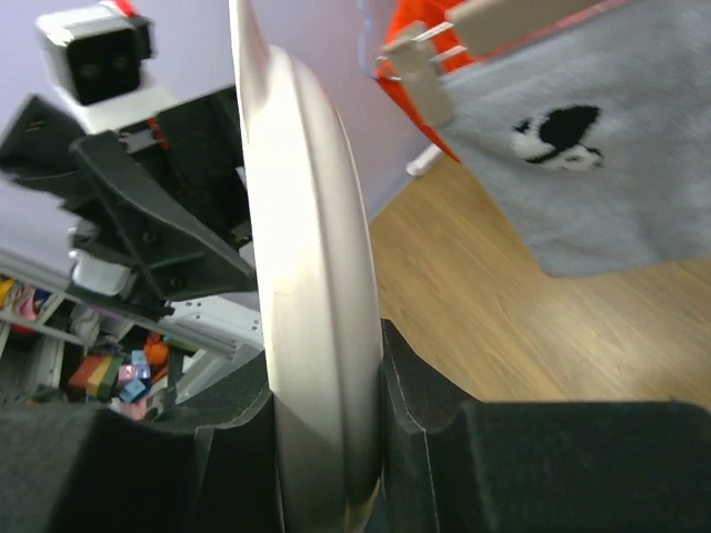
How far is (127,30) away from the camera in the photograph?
23.8cm

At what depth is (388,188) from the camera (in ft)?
3.22

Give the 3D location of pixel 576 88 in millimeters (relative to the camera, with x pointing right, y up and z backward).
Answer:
(120, 100, -239)

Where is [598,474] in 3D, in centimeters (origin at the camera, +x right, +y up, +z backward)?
(1.7, -1.4, -3.0)

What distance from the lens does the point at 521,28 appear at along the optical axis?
8.71 inches

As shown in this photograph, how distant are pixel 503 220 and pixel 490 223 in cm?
2.4

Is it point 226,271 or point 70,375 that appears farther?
point 70,375

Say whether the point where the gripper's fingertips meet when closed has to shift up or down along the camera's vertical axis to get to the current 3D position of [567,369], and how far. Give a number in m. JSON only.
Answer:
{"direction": "down", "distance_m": 0.113}

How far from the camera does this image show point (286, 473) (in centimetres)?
9.2

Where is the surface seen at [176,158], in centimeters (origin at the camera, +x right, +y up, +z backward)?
(-11.0, 6.7, -26.2)

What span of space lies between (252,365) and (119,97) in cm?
23.8

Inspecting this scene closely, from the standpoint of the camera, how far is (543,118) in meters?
0.26

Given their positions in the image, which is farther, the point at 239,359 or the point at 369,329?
the point at 239,359

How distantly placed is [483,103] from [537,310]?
0.45 meters

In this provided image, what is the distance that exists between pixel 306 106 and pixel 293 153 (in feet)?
0.05

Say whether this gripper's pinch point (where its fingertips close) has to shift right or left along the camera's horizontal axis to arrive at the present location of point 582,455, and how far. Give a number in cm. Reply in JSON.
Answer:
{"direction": "right", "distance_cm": 2.2}

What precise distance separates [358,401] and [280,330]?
2.3 centimetres

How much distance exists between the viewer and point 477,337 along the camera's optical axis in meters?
0.68

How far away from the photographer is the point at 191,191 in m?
0.27

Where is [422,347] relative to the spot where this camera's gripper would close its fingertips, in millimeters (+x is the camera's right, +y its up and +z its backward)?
(113, -111, -581)

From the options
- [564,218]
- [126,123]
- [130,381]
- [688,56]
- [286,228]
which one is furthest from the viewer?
[130,381]

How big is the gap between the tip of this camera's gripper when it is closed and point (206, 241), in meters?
0.11

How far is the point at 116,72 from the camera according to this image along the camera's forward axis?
250 millimetres

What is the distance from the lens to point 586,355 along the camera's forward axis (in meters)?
0.57

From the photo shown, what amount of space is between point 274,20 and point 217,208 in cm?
55.4

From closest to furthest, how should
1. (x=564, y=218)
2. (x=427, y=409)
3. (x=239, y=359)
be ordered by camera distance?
(x=427, y=409) → (x=564, y=218) → (x=239, y=359)

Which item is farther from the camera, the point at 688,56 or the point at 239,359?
the point at 239,359
